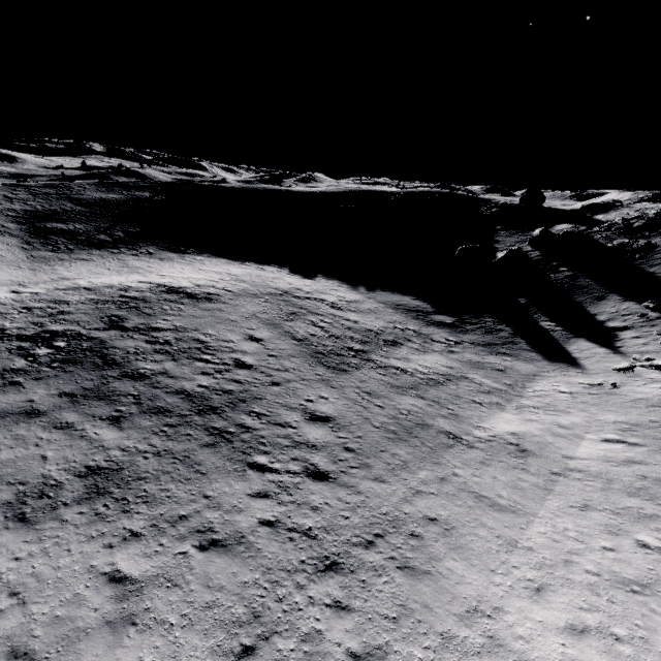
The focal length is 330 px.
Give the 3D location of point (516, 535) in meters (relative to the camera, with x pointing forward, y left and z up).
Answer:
(10.77, -6.07, -6.68)

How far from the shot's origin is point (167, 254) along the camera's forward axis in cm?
3778

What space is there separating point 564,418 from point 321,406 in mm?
12130

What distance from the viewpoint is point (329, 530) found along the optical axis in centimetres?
1037

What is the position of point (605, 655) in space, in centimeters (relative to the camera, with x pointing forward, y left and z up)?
(759, -632, -746)

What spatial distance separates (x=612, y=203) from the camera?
136 feet

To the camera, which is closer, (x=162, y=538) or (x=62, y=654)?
(x=62, y=654)

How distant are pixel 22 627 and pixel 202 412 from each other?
7869mm

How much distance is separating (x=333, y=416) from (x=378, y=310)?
14.8 metres

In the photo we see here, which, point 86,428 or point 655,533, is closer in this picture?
point 655,533

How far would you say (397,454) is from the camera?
1363 centimetres

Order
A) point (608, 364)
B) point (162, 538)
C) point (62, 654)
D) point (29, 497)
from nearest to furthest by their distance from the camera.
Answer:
point (62, 654) < point (162, 538) < point (29, 497) < point (608, 364)

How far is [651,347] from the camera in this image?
20.4 meters

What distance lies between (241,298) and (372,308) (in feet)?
36.0

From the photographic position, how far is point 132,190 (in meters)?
55.8

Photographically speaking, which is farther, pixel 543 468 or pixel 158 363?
pixel 158 363

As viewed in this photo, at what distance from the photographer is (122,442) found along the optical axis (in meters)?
12.6

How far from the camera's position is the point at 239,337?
20.7m

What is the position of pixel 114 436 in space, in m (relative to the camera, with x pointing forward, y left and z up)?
(12.87, 8.42, -4.12)

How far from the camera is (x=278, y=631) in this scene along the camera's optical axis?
7.86m

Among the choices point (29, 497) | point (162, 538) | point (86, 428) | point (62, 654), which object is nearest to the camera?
point (62, 654)

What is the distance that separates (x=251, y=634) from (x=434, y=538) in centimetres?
581

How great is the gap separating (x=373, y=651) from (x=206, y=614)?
408cm
